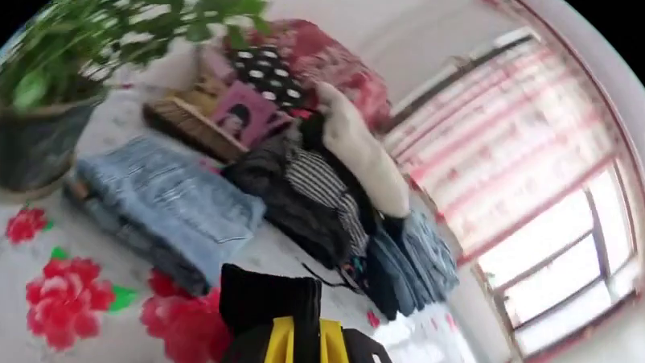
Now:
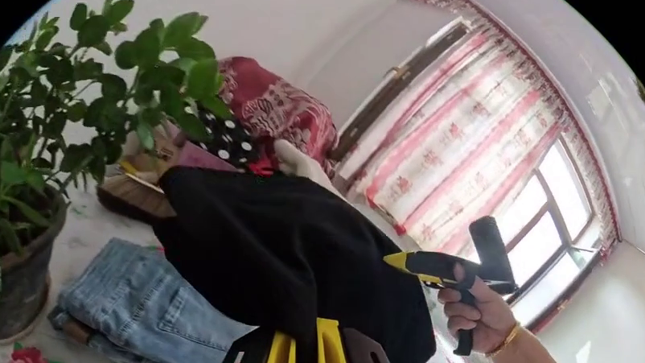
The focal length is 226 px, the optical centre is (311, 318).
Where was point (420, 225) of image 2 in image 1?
[461, 218]
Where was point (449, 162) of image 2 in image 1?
[501, 162]
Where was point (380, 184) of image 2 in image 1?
[426, 168]
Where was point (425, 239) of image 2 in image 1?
[463, 233]
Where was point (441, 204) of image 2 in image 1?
[487, 201]
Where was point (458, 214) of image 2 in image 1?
[503, 216]
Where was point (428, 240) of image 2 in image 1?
[467, 235]
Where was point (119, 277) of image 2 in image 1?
[136, 160]
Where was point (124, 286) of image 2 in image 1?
[137, 168]
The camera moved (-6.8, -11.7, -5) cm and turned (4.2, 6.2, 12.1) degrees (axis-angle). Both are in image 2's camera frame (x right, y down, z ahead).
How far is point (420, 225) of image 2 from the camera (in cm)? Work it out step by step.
Same point in image 1: (461, 218)
Lens distortion: too large to triangulate
Estimated depth ≈ 176.9 cm
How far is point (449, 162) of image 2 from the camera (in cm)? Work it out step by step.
Same point in image 1: (501, 162)
Lens distortion: too large to triangulate
Estimated depth ≈ 145.8 cm
